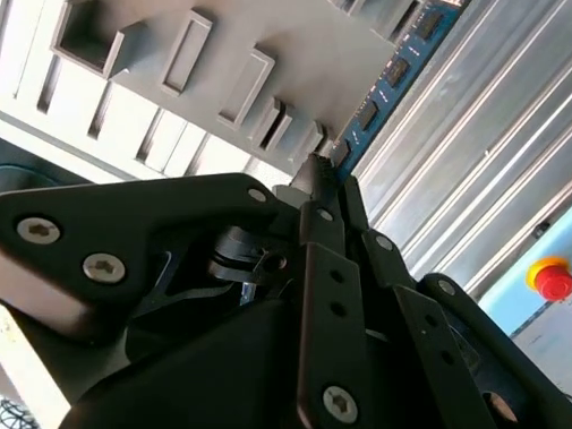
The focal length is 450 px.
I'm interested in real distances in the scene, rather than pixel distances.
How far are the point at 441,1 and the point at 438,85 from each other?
202mm

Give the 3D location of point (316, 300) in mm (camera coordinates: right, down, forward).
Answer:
(6, 16, 85)

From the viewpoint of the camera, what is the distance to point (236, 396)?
68 millimetres

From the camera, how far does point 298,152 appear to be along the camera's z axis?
1.135ft

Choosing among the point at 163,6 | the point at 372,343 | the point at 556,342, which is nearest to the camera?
the point at 372,343

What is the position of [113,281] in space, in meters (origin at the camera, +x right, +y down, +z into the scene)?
(-0.028, 0.011, 0.074)

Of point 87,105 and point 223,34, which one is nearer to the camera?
point 223,34

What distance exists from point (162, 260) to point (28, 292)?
3.0 centimetres

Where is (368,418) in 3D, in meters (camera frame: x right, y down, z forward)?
(0.012, 0.031, 0.067)

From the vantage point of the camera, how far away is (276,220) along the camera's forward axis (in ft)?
0.39

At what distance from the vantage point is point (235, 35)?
12.12 inches

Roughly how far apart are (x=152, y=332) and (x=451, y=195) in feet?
1.08

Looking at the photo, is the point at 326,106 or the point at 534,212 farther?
the point at 534,212

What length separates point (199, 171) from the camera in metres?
0.37

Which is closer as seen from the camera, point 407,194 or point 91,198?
point 91,198

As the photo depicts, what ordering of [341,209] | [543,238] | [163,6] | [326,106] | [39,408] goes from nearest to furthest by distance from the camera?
1. [39,408]
2. [341,209]
3. [163,6]
4. [326,106]
5. [543,238]

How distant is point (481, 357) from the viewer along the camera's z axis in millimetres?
106

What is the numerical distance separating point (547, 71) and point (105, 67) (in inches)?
12.16

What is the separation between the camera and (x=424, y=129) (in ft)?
1.14

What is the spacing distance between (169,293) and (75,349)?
33mm

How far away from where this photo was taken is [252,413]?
0.07m

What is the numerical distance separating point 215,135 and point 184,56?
0.06 m

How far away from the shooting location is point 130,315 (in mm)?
76
